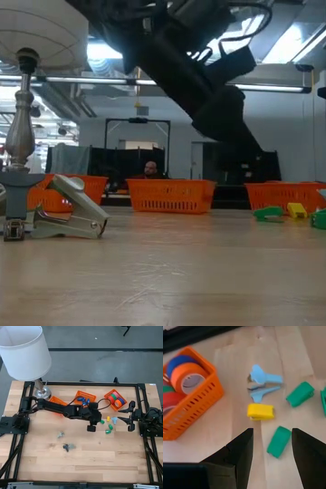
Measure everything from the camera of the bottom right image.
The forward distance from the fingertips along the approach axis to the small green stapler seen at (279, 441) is 61mm.
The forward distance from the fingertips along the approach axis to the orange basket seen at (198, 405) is 129mm.
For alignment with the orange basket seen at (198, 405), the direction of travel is left.
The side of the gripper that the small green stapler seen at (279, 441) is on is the right.
